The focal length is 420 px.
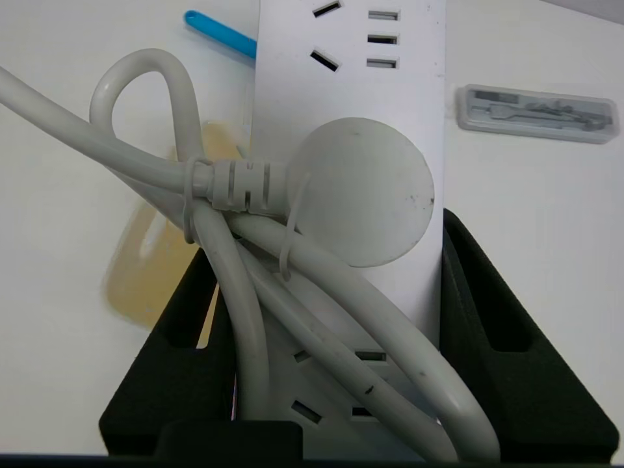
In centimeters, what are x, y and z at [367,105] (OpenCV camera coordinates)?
(1.4, -3.4, 11.1)

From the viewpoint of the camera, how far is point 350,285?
83 mm

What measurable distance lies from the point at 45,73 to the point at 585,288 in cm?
46.8

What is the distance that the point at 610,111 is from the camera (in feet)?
1.181

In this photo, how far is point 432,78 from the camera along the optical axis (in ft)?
0.374

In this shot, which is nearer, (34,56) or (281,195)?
(281,195)

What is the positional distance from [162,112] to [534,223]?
0.311m

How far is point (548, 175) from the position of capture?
1.154ft

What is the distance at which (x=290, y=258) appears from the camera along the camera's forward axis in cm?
8.9

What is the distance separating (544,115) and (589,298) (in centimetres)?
15.1

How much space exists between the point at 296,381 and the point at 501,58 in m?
0.387

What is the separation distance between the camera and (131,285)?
0.297 meters

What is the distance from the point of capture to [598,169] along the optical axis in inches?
14.06

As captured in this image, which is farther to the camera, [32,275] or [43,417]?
[32,275]

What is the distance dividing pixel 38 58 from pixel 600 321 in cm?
49.9

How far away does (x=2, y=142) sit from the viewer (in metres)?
0.326

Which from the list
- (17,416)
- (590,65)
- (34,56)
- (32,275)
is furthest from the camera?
(590,65)

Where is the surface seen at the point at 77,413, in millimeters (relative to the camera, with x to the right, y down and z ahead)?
(-155, 119, 269)

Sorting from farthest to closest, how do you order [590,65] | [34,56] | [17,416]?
1. [590,65]
2. [34,56]
3. [17,416]

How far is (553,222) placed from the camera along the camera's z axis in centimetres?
33.9

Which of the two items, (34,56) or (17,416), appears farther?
(34,56)

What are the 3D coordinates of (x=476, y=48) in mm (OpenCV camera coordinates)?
(149, -169, 388)

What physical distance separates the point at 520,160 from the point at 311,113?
299 millimetres
